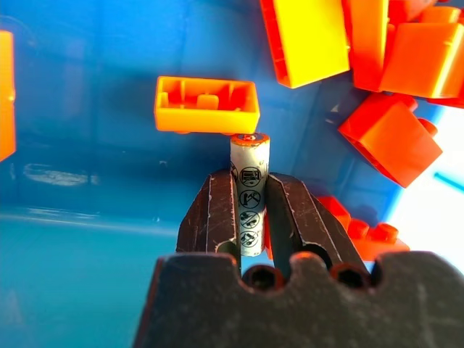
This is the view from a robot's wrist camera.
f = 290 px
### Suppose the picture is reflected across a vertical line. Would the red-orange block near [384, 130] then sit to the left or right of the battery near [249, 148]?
Left

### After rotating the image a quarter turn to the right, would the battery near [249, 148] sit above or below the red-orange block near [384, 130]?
Above

